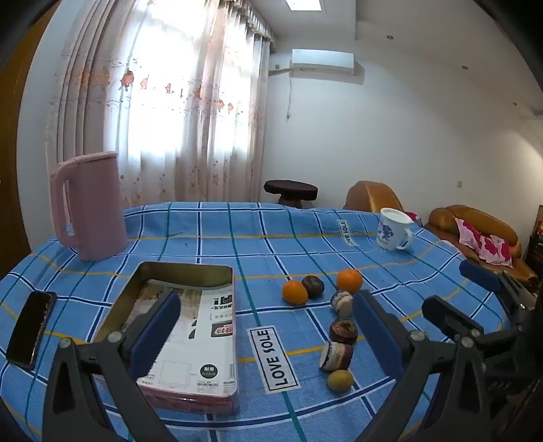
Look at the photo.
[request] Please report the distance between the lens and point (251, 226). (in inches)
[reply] Depth: 20.1 inches.
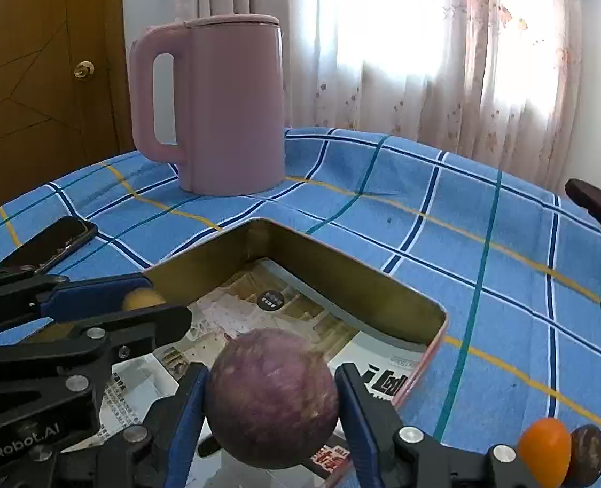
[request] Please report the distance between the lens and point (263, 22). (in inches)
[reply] Depth: 11.7 inches.
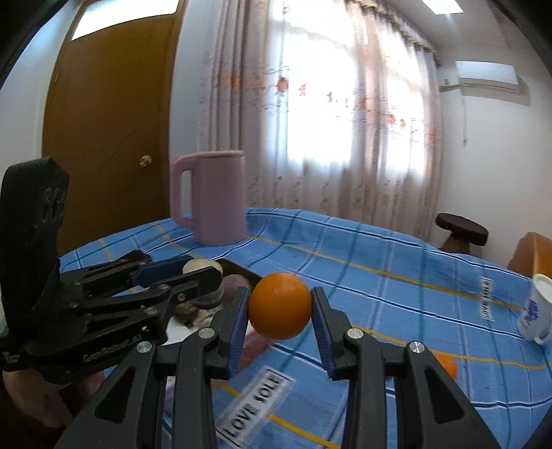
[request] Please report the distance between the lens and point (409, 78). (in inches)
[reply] Depth: 50.1 inches.
